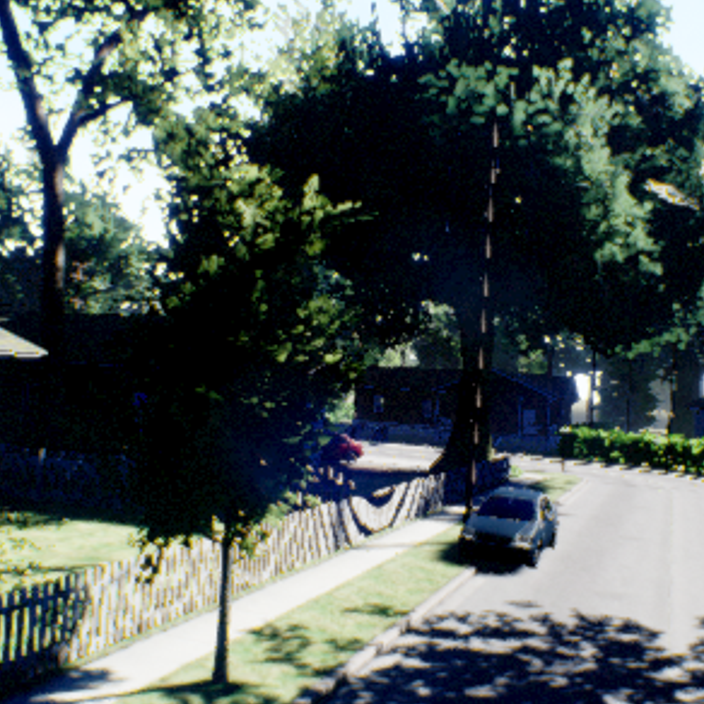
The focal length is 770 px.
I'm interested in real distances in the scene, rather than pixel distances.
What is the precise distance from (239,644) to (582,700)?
16.9 feet

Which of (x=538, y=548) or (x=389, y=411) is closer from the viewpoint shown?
(x=538, y=548)

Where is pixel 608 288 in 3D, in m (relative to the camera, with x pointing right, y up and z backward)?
(11.31, 2.77, -32.91)

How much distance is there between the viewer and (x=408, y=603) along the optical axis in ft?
48.0

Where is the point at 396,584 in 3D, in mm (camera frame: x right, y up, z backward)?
(1000, -4891, -16054)

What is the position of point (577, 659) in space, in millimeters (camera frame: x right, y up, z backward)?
(3700, -4997, -12159)

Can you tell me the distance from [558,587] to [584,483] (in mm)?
23970

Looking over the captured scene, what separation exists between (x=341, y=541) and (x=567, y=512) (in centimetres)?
1253

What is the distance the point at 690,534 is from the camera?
2502 cm

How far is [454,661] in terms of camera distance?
11861 mm

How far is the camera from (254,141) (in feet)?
111

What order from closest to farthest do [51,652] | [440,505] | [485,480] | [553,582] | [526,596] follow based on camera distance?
1. [51,652]
2. [526,596]
3. [553,582]
4. [440,505]
5. [485,480]

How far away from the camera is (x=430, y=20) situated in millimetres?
39242

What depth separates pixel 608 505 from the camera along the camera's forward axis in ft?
103

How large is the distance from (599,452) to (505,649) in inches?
1759

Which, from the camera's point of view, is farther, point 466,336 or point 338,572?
point 466,336

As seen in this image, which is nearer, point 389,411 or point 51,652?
point 51,652

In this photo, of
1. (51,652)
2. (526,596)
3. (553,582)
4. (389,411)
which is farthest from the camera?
(389,411)

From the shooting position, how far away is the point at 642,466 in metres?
51.8

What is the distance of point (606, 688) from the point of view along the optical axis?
1095cm

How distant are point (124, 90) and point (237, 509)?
816 inches

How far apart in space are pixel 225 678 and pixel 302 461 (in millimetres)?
3155

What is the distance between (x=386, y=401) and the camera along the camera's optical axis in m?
75.7
